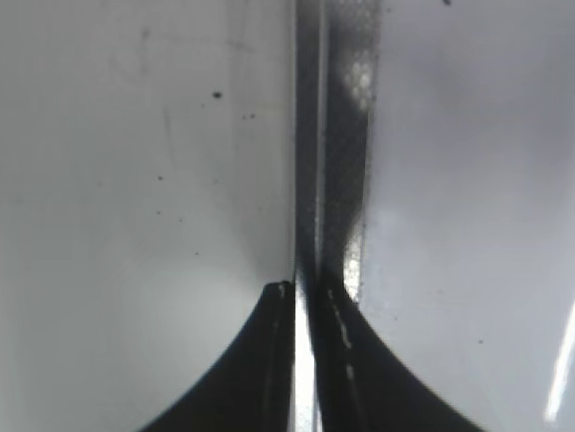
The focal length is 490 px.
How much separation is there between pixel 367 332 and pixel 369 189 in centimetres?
3.1

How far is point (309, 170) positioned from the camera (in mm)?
104

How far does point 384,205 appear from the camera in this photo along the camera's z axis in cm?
10.8

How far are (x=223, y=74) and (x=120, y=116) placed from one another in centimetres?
2.3

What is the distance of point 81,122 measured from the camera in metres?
0.10

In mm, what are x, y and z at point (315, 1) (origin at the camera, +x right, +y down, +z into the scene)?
(5, -40, 90)

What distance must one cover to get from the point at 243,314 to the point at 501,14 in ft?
0.28

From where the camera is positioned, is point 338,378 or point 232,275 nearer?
point 338,378

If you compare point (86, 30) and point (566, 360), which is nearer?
point (86, 30)

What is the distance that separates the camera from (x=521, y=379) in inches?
5.21

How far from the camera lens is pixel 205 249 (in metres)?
0.11

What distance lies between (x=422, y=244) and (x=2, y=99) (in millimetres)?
95

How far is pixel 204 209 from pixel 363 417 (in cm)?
5.7

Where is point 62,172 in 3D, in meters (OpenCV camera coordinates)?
(-0.048, -0.009, 0.104)

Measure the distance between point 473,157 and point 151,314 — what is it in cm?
8.2

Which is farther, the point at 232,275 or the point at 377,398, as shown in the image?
the point at 232,275

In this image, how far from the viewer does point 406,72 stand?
9.5 cm

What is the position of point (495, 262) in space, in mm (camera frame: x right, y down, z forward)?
(48, 11, 115)

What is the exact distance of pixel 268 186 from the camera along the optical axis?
10.6cm

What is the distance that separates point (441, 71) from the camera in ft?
0.31

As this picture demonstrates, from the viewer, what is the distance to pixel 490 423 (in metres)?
0.14
